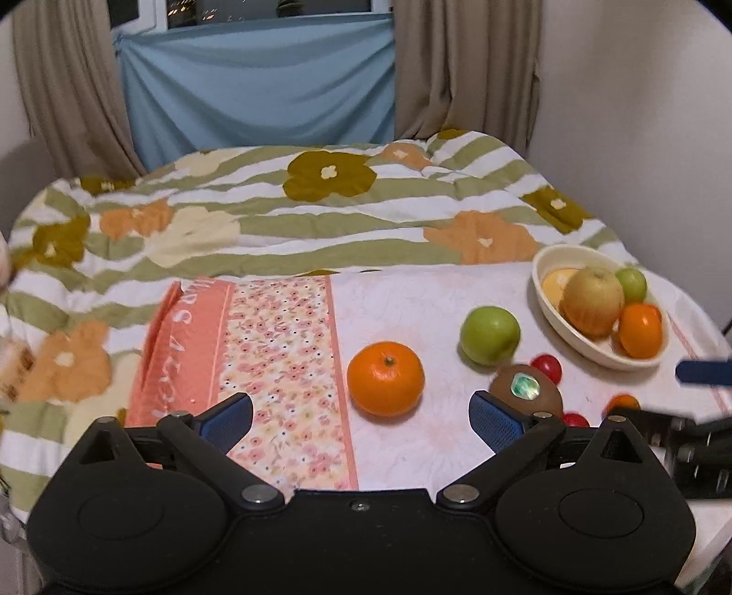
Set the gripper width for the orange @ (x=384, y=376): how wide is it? Approximately 57 millimetres.
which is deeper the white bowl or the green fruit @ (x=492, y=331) The white bowl.
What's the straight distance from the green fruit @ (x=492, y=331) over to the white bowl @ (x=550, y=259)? Approximately 188 millimetres.
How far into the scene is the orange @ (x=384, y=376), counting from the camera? Approximately 240 millimetres.
